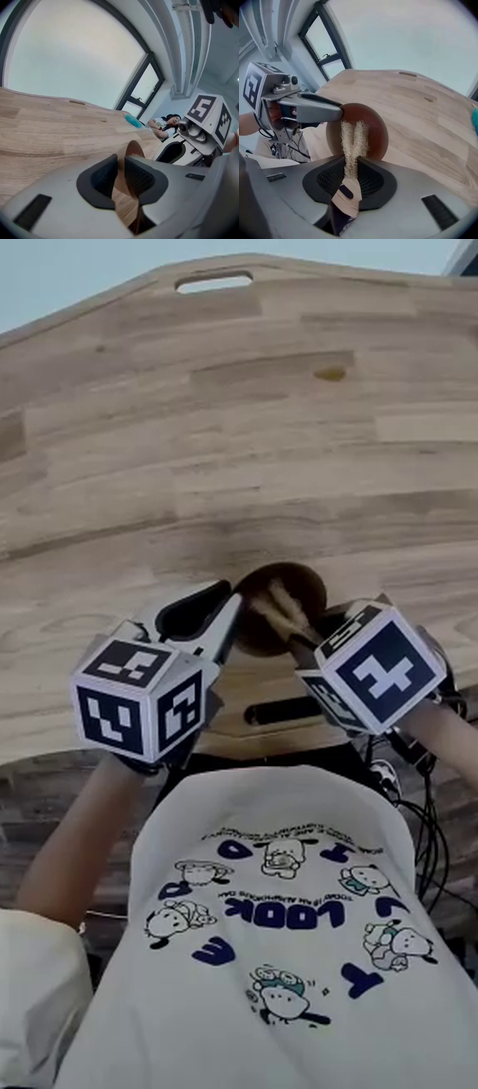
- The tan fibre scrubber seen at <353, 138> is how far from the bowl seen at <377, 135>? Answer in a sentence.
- The Euclidean distance from the bowl seen at <377, 135> to the tan fibre scrubber seen at <353, 138> measures 38 millimeters.
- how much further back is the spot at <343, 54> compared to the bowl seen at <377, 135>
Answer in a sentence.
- Seen from the camera, the spot at <343, 54> lies further off than the bowl seen at <377, 135> by about 635 millimeters.
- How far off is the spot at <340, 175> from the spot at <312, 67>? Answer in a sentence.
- A straight line from the spot at <312, 67> to the spot at <340, 175> would be 1860 millimeters long.
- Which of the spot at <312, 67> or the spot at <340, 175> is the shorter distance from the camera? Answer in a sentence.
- Of the spot at <312, 67> and the spot at <340, 175>, the shallower in depth is the spot at <340, 175>.
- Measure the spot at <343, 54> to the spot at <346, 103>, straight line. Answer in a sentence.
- The distance from the spot at <343, 54> to the spot at <346, 103> is 896 millimeters.
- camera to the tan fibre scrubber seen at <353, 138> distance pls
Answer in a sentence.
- The camera is separated from the tan fibre scrubber seen at <353, 138> by 111 millimeters.
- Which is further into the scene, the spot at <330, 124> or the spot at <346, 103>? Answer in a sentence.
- Checking the spot at <330, 124> against the spot at <346, 103>, the farther from the camera turns out to be the spot at <346, 103>.
